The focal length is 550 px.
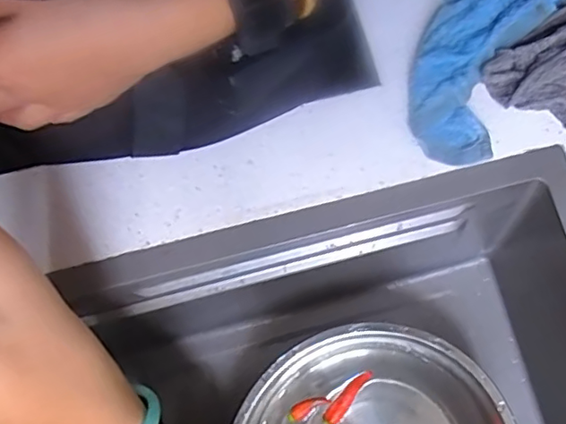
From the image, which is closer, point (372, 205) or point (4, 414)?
point (4, 414)

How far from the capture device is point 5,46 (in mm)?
312

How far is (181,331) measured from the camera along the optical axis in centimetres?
60.3

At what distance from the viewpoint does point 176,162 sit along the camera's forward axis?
0.463 m

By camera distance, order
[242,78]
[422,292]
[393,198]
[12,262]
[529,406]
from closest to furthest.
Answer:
[12,262] < [242,78] < [393,198] < [529,406] < [422,292]

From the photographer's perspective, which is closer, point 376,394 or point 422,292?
point 376,394

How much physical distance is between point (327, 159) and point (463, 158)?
10.7 cm

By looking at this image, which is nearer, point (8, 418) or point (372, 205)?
point (8, 418)

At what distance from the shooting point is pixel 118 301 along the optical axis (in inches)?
18.23

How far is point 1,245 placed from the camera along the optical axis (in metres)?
0.291

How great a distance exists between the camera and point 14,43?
0.311 meters

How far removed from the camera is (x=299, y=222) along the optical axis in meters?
0.430

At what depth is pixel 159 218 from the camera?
45.2cm

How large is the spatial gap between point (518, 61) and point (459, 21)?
6.3 centimetres

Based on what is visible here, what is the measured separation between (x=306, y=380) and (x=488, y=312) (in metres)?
0.209

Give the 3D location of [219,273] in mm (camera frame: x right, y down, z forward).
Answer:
(-46, 50, 451)

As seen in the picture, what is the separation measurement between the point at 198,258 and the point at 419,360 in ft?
0.744

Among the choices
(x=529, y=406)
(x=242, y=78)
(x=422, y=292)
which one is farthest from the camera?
(x=422, y=292)

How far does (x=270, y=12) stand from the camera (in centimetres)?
32.3

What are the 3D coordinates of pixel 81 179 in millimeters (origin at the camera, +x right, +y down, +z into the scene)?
(-152, -23, 473)

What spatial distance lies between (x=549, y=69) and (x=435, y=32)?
98 millimetres

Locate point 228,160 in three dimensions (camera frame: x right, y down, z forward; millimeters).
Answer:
(-39, -39, 457)

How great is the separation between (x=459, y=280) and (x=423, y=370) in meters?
0.126
